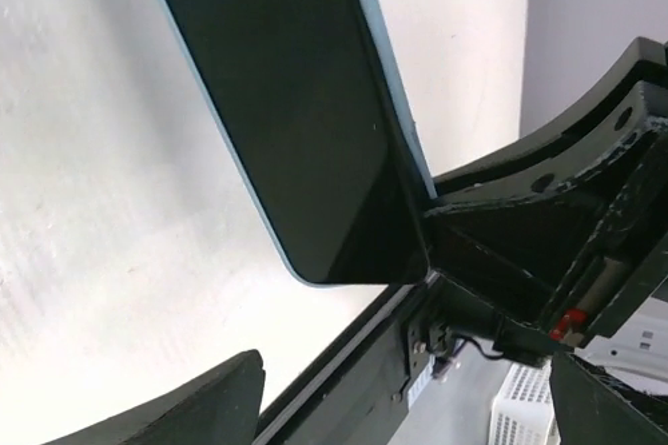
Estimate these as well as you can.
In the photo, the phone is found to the left of the gripper.
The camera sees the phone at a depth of 19.1cm.
